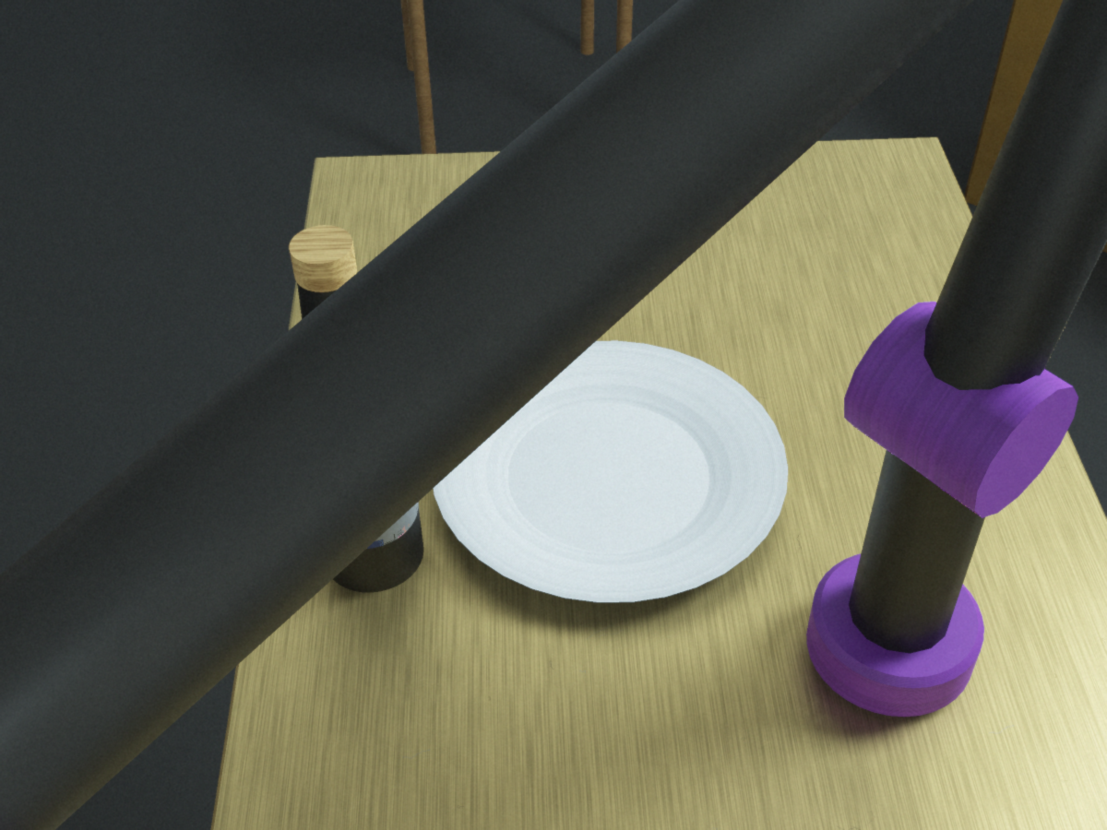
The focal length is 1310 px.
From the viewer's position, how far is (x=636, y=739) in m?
0.695

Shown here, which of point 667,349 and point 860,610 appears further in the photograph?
point 667,349

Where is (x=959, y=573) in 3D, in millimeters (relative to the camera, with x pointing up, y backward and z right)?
(-78, -651, 201)

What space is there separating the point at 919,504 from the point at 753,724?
16.4 centimetres

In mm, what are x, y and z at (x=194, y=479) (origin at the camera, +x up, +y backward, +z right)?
(-14, -297, -81)

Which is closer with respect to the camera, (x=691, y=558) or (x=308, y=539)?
(x=308, y=539)

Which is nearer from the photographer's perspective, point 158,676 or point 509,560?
point 158,676

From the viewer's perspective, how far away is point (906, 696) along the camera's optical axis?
68.5 cm

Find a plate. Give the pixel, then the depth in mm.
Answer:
(622, 479), 821 mm

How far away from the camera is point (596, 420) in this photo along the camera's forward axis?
33.78 inches

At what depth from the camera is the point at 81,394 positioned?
2129 mm

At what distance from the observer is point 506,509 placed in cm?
80.1

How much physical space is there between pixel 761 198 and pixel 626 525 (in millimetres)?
359

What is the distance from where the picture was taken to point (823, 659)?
70.7cm

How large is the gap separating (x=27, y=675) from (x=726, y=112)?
209 millimetres

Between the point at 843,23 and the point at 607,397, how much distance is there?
1.783 feet

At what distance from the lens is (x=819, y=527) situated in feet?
2.613

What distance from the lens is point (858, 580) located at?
0.689 meters
